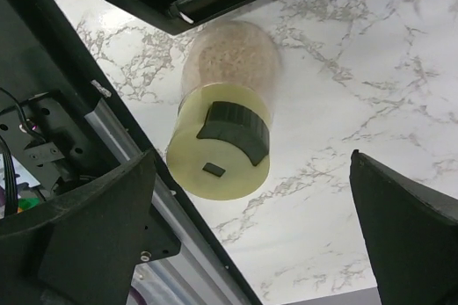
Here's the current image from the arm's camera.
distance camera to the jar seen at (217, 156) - 15.0 cm.
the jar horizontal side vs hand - Left.
